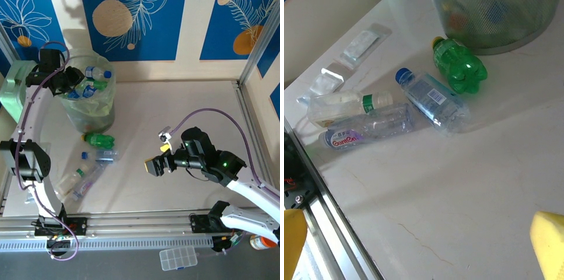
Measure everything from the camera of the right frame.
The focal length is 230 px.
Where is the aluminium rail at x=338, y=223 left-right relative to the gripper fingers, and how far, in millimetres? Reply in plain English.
Lining my fingers up with the aluminium rail at x=338, y=223 takes a sideways move of 132 millimetres to the left.
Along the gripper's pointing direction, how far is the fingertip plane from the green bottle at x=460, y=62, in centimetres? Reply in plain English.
The remaining forward travel before the fingers are even with the green bottle at x=460, y=62 is 30.5 centimetres.
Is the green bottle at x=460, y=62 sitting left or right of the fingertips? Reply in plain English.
Measured against the claw, the green bottle at x=460, y=62 lies right.
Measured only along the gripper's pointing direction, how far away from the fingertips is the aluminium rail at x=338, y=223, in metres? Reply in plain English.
The approach-axis offset between the TCP and the aluminium rail at x=338, y=223 is 0.209 metres.
